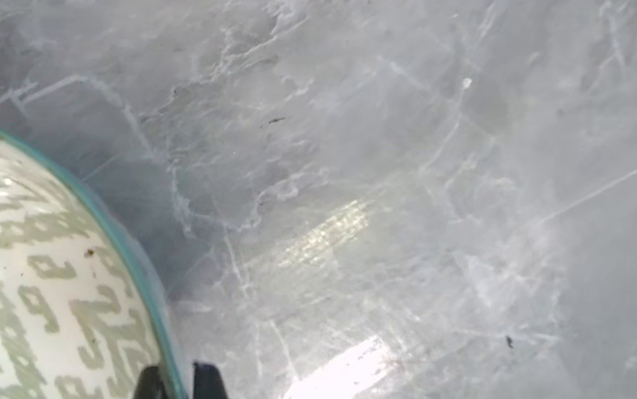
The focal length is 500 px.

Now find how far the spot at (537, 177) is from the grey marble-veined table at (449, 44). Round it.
about 5 cm
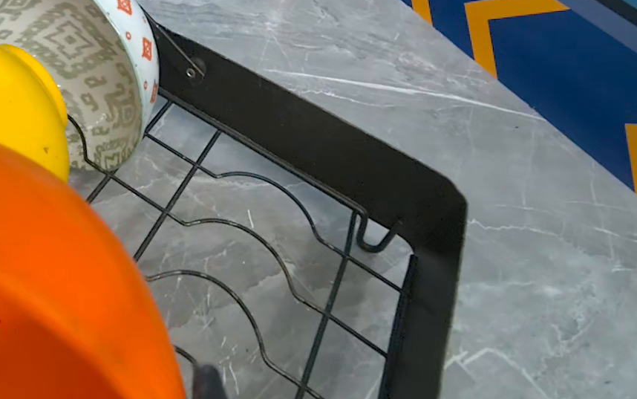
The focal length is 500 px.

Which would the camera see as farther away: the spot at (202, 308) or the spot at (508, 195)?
the spot at (508, 195)
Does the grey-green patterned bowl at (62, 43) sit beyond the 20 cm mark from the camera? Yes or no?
yes
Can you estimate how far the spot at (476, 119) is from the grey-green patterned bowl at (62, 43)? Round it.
about 32 cm
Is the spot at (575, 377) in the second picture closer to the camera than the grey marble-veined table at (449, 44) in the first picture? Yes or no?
no
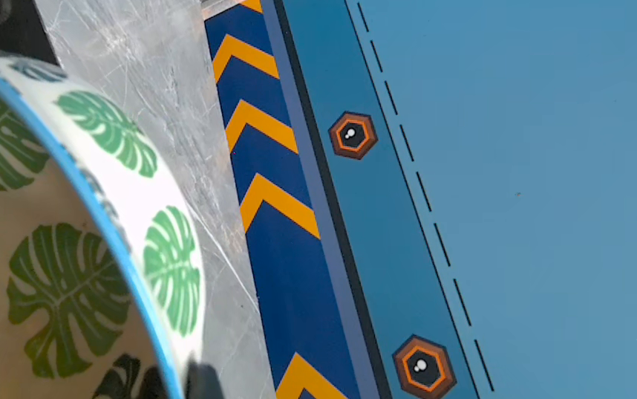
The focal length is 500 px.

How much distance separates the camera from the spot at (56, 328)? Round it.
about 14 cm
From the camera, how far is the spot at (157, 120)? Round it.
about 35 cm
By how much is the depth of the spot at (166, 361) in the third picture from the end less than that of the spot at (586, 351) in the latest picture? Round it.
37 cm
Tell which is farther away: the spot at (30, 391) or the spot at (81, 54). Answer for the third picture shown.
the spot at (81, 54)
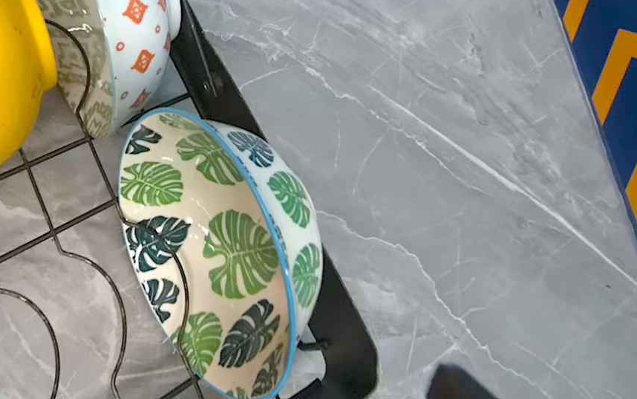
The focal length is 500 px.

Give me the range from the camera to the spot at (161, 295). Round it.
about 26 cm
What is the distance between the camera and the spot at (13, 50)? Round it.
about 18 cm
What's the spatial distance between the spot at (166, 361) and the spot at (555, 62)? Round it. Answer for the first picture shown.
about 15 cm
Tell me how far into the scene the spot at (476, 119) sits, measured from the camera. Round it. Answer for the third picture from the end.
about 43 cm
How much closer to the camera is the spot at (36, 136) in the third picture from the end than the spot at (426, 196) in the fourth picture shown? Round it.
20 cm
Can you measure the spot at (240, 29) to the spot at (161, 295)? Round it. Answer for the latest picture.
about 18 cm
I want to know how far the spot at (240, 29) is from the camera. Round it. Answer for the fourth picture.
about 34 cm
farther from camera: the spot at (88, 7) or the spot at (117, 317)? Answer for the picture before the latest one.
the spot at (88, 7)
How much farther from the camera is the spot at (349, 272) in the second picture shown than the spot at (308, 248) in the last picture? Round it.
11 cm
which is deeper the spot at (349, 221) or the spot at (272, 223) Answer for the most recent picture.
the spot at (349, 221)
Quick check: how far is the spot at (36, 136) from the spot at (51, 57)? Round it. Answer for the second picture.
about 13 cm
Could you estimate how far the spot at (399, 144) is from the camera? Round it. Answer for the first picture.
about 17 cm
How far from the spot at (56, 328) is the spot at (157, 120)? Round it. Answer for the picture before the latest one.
about 23 cm
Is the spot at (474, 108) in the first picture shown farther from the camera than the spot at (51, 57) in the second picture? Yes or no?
no
